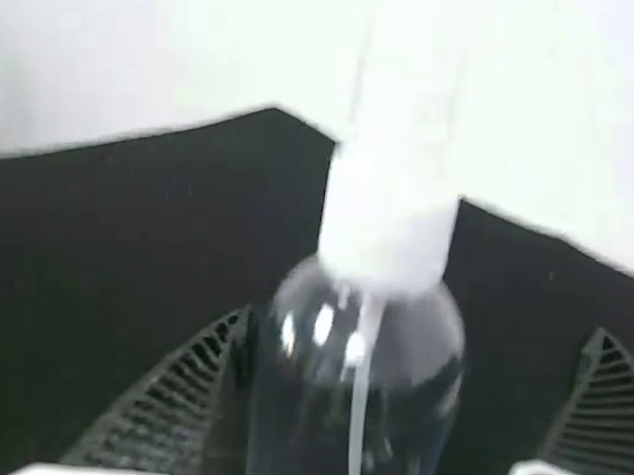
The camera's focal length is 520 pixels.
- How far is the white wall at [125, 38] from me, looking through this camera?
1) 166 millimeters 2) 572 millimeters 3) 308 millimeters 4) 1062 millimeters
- 2
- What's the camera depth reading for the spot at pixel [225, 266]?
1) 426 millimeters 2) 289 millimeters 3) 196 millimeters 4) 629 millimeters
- 2
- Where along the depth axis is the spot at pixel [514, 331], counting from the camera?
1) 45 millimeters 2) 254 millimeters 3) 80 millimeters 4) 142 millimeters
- 2
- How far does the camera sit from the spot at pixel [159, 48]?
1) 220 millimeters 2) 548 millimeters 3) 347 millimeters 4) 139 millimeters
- 2
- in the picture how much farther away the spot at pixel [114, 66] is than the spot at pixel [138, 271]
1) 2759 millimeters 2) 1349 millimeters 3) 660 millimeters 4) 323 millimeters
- 4
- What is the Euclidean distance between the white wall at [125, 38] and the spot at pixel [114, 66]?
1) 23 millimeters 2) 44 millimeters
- 2
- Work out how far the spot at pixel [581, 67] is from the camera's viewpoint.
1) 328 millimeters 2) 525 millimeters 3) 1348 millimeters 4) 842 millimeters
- 1
